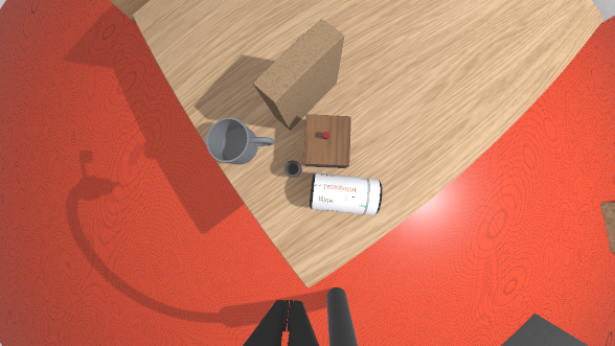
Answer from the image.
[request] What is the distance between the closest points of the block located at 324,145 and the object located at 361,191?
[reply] Approx. 1.2 cm.
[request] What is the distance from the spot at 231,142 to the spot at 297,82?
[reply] Approx. 23.3 cm.
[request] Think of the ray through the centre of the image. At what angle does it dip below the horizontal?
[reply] Approx. 87 deg.
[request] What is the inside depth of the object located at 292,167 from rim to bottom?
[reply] Approx. 3.6 cm.
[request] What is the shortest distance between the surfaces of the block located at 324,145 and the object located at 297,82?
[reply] Approx. 1.5 cm.
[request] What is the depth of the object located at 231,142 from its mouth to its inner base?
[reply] Approx. 7.1 cm.
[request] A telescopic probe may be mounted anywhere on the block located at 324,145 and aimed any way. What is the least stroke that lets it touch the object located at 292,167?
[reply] Approx. 0.7 cm.
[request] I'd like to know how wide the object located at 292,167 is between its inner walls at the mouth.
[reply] Approx. 2.1 cm.
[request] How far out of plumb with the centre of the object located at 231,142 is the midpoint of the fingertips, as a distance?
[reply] Approx. 20.1 cm.
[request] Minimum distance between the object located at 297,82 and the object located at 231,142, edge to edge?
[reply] Approx. 3.4 cm.
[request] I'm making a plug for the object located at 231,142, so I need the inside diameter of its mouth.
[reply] Approx. 7.2 cm.
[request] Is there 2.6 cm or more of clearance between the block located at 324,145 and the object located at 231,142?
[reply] Yes.
